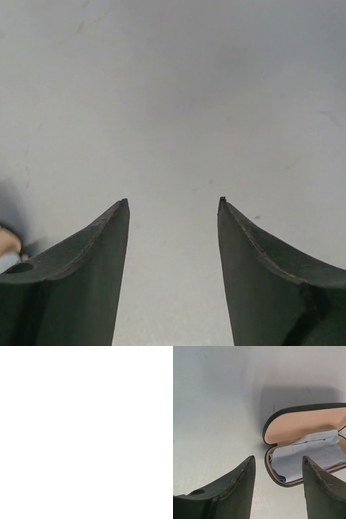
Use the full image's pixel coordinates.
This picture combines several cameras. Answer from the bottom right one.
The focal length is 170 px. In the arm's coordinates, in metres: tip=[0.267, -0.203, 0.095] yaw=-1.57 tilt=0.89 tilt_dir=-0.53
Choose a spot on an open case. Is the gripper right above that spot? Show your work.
Open case: pixel (309, 443)
Spot straight below the gripper: (244, 445)
Gap right in the image ~ 0.095 m
Gap up in the image ~ -0.004 m
Image right, in the arm's axes = (cos(yaw), sin(yaw)) = (cos(-1.57), sin(-1.57)) = (0.001, -1.000)
Image up, in the arm's axes = (-sin(yaw), cos(yaw)) = (1.000, 0.001)
Move = gap right * image right + gap up * image up = 0.095 * (0.001, -1.000) + (-0.004) * (1.000, 0.001) = (-0.004, -0.095) m
Goal = tip + move = (0.267, -0.203) + (-0.004, -0.095) = (0.263, -0.298) m
Distance to move = sqrt((-0.004)**2 + (-0.095)**2) = 0.095 m
Lined up (within 0.02 m)? 0.095 >= 0.02, so no
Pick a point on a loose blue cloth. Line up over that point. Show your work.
Loose blue cloth: pixel (292, 459)
Spot straight below the gripper: (244, 445)
Gap right in the image ~ 0.063 m
Gap up in the image ~ -0.024 m
Image right, in the arm's axes = (cos(yaw), sin(yaw)) = (cos(-1.57), sin(-1.57)) = (0.001, -1.000)
Image up, in the arm's axes = (-sin(yaw), cos(yaw)) = (1.000, 0.001)
Move = gap right * image right + gap up * image up = 0.063 * (0.001, -1.000) + (-0.024) * (1.000, 0.001) = (-0.024, -0.063) m
Goal = tip + move = (0.267, -0.203) + (-0.024, -0.063) = (0.243, -0.266) m
Distance to move = sqrt((-0.024)**2 + (-0.063)**2) = 0.067 m
Lined up to begin with (within 0.02 m)? 0.067 >= 0.02, so no
